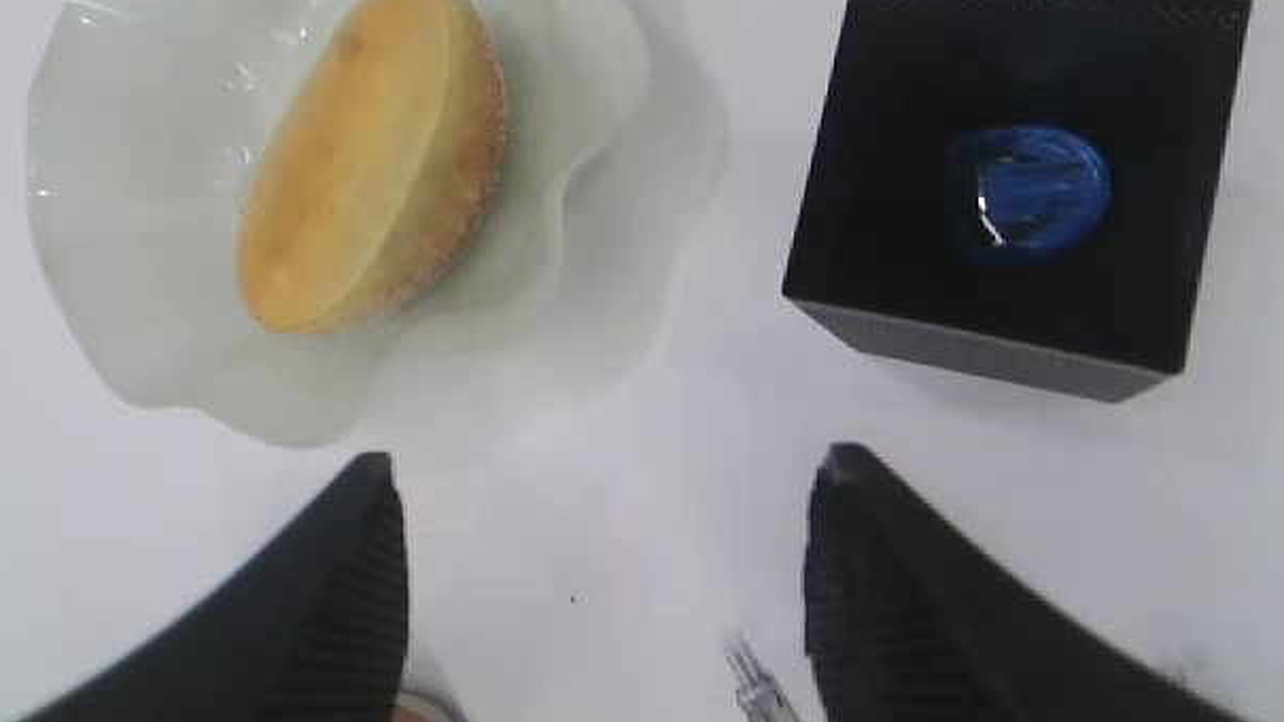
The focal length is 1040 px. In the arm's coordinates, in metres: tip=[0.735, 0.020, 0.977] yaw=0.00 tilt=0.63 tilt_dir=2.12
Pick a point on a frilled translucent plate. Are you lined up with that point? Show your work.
Frilled translucent plate: pixel (126, 300)
Going straight down, the gripper lands at: (825, 410)
Offset right in the image ≈ -0.219 m
Offset up in the image ≈ 0.036 m
Image right, in the arm's axes = (cos(yaw), sin(yaw)) = (cos(0.00), sin(0.00)) = (1.000, 0.000)
Image up, in the arm's axes = (-sin(yaw), cos(yaw)) = (0.000, 1.000)
Move = offset right · image right + offset up · image up = -0.219 · (1.000, 0.000) + 0.036 · (0.000, 1.000) = (-0.219, 0.036) m
Goal = tip + move = (0.735, 0.020) + (-0.219, 0.036) = (0.516, 0.056) m
Distance to move = √((-0.219)² + 0.036²) = 0.222 m
Lined up (within 0.02 m)? 0.222 ≥ 0.02, so no
